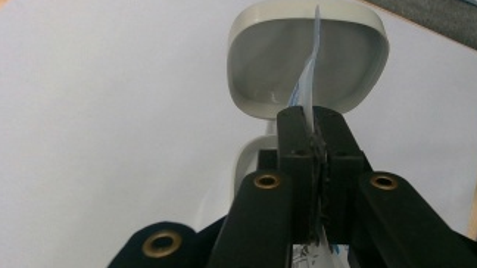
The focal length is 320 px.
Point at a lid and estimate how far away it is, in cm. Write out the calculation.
Location: (271, 34)
Opposite edges: (228, 58), (386, 58)
Size in the image = 386 - 228 = 158 px
Real size: about 7.3 cm
Distance = focal length * real size / size in the image = 320 * 7.3 / 158 = 14.8 cm
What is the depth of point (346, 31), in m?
0.14
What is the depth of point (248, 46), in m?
0.14
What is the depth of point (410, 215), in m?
0.07
